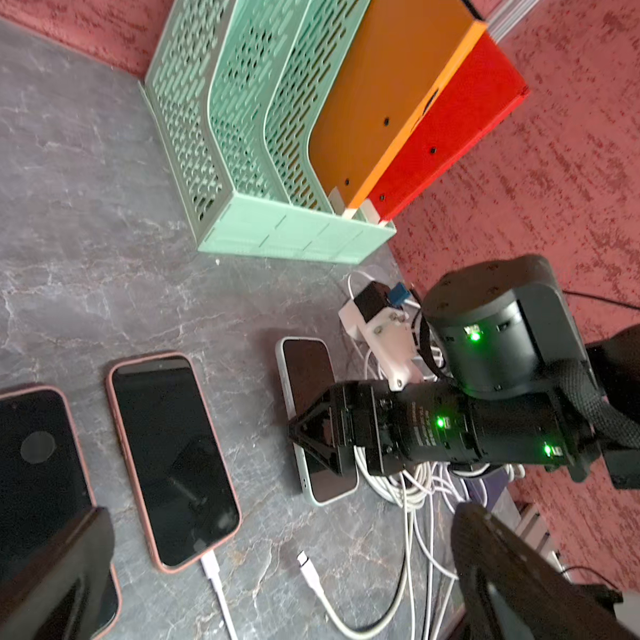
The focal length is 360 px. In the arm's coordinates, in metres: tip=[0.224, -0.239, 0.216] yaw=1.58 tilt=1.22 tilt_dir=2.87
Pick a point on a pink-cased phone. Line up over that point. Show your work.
Pink-cased phone: at (166, 354)
Going straight down, the gripper lands at: (83, 572)
Error right in the image ≈ 0.019 m
Error up in the image ≈ 0.153 m
Image right, in the arm's axes = (cos(yaw), sin(yaw)) = (cos(1.58), sin(1.58)) = (-0.009, 1.000)
Image up, in the arm's axes = (-sin(yaw), cos(yaw)) = (-1.000, -0.009)
Move = error right × image right + error up × image up = 0.019 × (-0.009, 1.000) + 0.153 × (-1.000, -0.009) = (-0.153, 0.018) m
New position = tip + move = (0.224, -0.239) + (-0.153, 0.018) = (0.071, -0.221) m
Length of the move = √((-0.153)² + 0.018²) = 0.154 m
Lined up already (within 0.02 m)? 0.154 ≥ 0.02, so no
